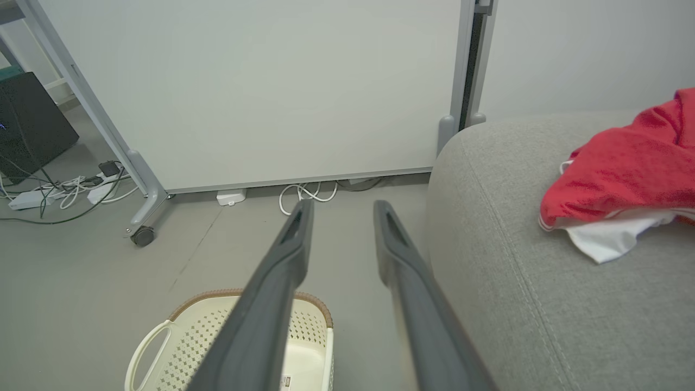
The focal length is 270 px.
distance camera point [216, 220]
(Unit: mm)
865 millimetres
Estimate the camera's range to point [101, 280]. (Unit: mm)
725 millimetres
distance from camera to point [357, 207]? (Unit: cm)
82.3 centimetres
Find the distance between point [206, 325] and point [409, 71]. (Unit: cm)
69.9 centimetres
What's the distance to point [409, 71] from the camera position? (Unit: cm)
63.7 centimetres
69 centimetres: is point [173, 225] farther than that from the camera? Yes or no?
yes
